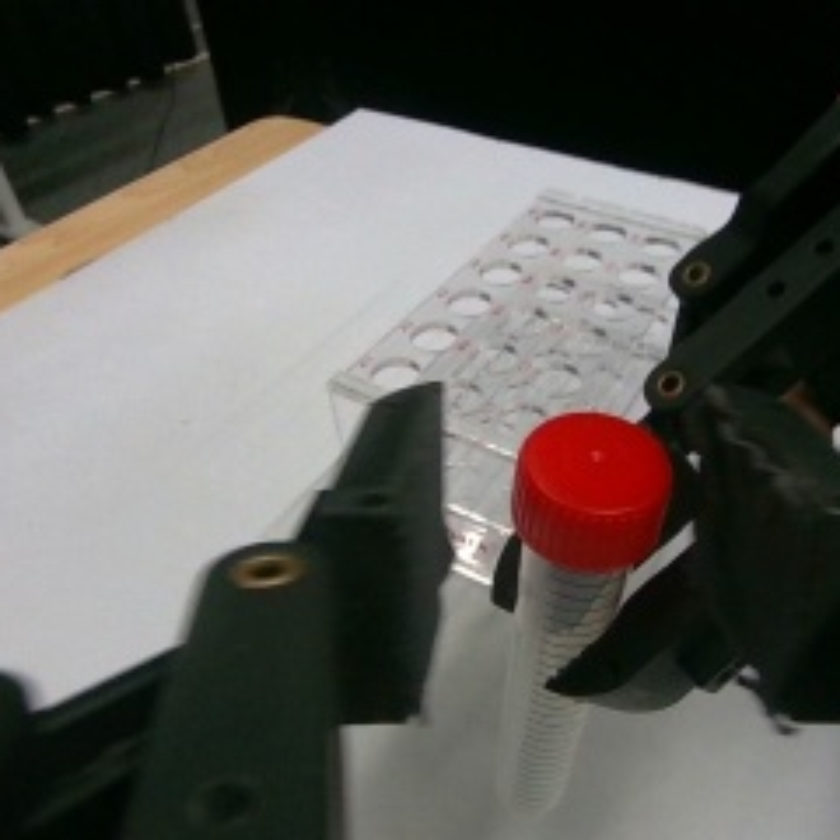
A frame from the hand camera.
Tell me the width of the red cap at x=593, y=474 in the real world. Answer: 2.0 cm
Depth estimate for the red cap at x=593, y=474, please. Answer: 9.8 cm
